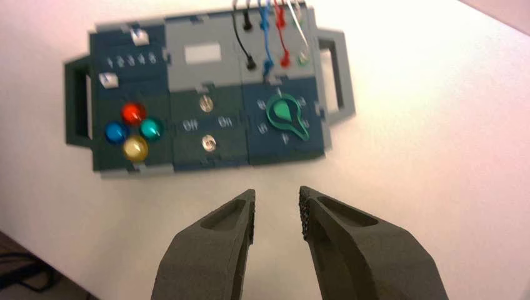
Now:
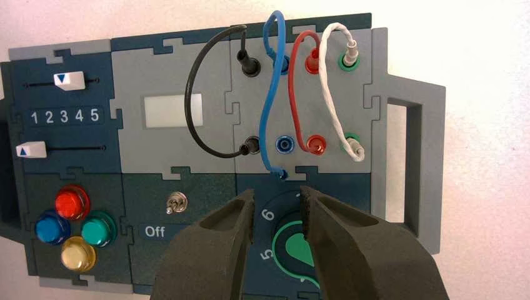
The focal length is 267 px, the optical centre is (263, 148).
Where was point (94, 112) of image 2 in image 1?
[152, 58]
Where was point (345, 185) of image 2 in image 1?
[303, 84]
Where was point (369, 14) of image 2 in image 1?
[304, 2]
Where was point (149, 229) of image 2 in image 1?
[187, 125]
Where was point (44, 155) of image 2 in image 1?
[116, 85]
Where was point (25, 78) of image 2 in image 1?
[106, 41]
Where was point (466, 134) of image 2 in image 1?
[369, 77]
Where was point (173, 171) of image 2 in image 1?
[203, 86]
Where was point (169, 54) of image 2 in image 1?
[201, 24]
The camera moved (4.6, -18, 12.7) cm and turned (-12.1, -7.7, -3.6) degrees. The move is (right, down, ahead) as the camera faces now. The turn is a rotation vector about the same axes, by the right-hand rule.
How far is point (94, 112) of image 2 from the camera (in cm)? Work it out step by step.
In image 1: (152, 58)
Lens distortion: small
Without the rotation = (152, 58) rotated by (12.1, 7.7, 3.6) degrees = (191, -11)
Parallax in y = -11 - 112 = -123 px
Pixels from centre = -11 - 148 = -159 px
Depth = (focal length * move down - pixels from centre * move ahead) / parallax = (267 * (-18) - (-159) * 12.7) / (-123) = (-4806 - (-2019.3)) / (-123) = -2786.7 / (-123) = 22.7 cm
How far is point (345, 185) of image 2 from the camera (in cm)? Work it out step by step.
In image 1: (303, 84)
Lens distortion: small
Without the rotation = (303, 84) rotated by (12.1, 7.7, 3.6) degrees = (352, 21)
Parallax in y = 21 - 185 = -164 px
Pixels from centre = 21 - 148 = -127 px
Depth = (focal length * move down - pixels from centre * move ahead) / parallax = (267 * (-18) - (-127) * 12.7) / (-164) = (-4806 - (-1612.9)) / (-164) = -3193.1 / (-164) = 19.5 cm
